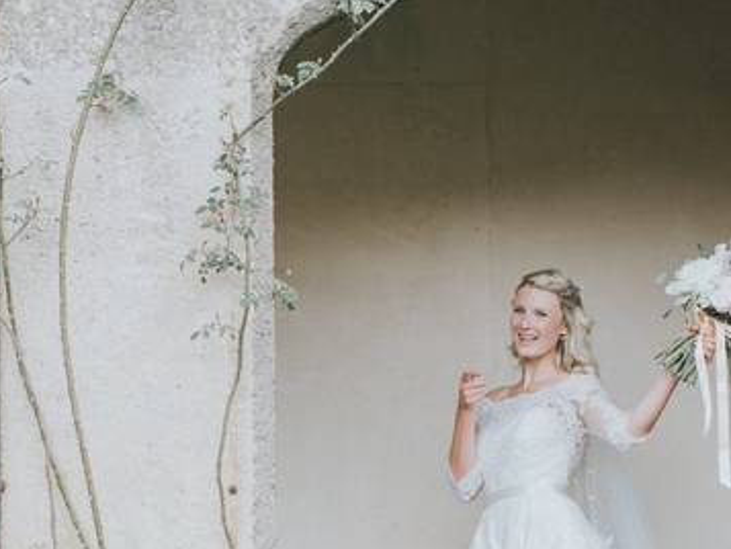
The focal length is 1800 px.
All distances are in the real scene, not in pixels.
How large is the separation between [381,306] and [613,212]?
916 millimetres

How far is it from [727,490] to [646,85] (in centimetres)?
151

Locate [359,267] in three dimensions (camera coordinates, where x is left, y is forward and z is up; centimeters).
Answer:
(3, 668, 3)

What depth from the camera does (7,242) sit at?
15.5 ft

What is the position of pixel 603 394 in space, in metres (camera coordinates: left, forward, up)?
(-0.74, 5.80, -0.38)

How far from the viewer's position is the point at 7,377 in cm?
471

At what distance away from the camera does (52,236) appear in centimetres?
475

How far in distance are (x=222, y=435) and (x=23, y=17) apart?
4.04 ft

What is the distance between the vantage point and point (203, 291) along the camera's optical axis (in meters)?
4.79

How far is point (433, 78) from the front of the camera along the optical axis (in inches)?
265

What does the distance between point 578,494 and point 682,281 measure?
1062mm

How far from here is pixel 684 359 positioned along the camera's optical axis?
526 cm

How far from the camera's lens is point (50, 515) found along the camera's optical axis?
468 cm

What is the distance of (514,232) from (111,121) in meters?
2.34

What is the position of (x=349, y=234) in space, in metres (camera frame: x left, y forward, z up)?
(0.06, 6.68, 0.15)

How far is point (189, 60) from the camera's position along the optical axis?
4.82 m

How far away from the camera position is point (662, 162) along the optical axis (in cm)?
684
